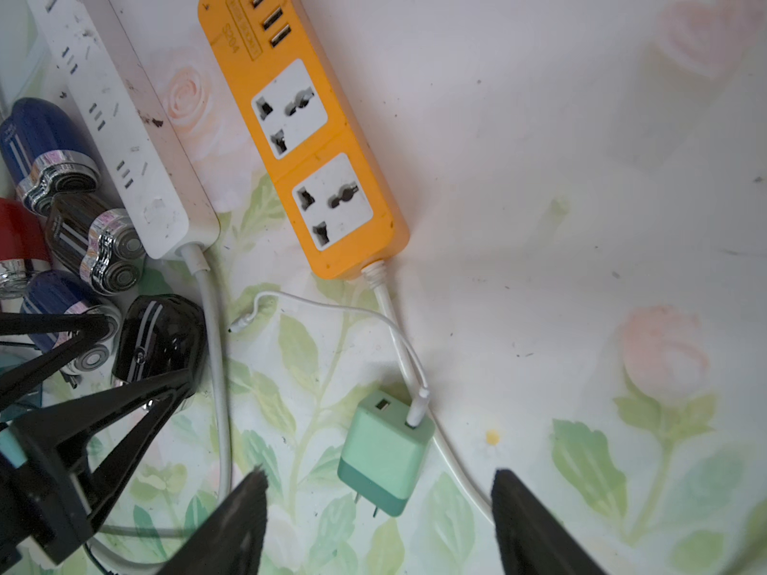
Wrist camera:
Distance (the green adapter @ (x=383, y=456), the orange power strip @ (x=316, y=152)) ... 15 cm
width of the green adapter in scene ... 4 cm
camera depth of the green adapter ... 16 cm
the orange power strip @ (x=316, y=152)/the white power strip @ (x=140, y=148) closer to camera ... The orange power strip
